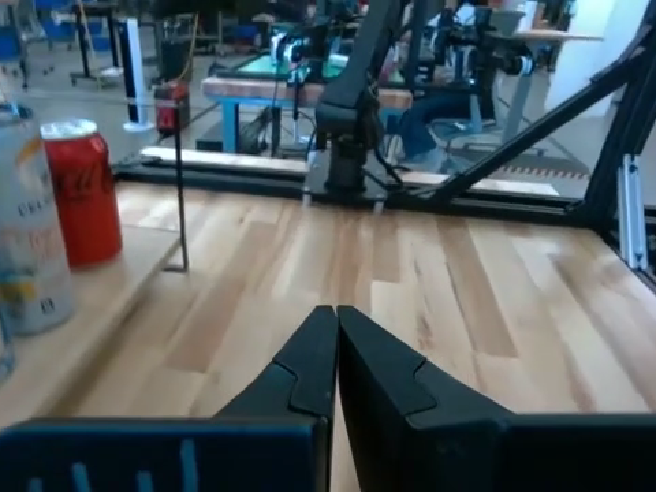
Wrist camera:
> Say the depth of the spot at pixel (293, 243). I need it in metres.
The spot at pixel (293, 243) sits about 0.56m away.
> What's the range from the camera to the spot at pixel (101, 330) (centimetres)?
Maybe 32cm.
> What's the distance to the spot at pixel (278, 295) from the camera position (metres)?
Maybe 0.46m.
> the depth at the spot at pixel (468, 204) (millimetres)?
Maybe 670mm.
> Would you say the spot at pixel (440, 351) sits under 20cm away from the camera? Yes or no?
No
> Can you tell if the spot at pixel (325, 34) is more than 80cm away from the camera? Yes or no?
Yes
